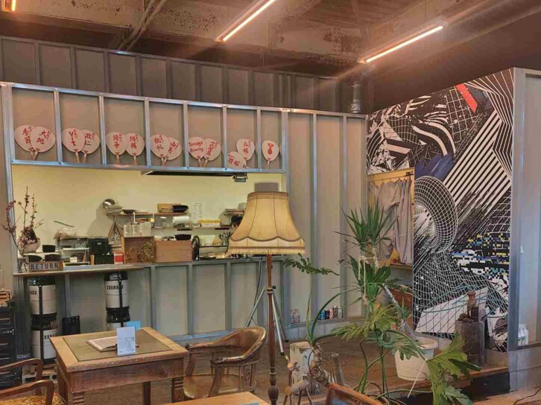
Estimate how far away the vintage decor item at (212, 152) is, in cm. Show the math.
Opposite edges: (207, 138), (206, 164)
Real size: about 30.7 cm
Size in the image = sqrt((207 - 206)^2 + (164 - 138)^2) = 26 px
Focal length: about 510 px
Depth = focal length * real size / size in the image = 510 * 30.7 / 26 = 602.2 cm
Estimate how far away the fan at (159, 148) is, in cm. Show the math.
Opposite edges: (162, 134), (162, 164)
Real size: about 33.5 cm
Size in the image = 164 - 134 = 30 px
Depth = focal length * real size / size in the image = 510 * 33.5 / 30 = 569.5 cm
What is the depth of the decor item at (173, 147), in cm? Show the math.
Opposite edges: (173, 137), (171, 160)
Real size: about 26.1 cm
Size in the image = sqrt((173 - 171)^2 + (160 - 137)^2) = 23 px
Depth = focal length * real size / size in the image = 510 * 26.1 / 23 = 578.7 cm
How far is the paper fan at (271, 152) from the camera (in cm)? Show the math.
Opposite edges: (270, 140), (270, 165)
Real size: about 30.9 cm
Size in the image = 165 - 140 = 25 px
Depth = focal length * real size / size in the image = 510 * 30.9 / 25 = 630.4 cm
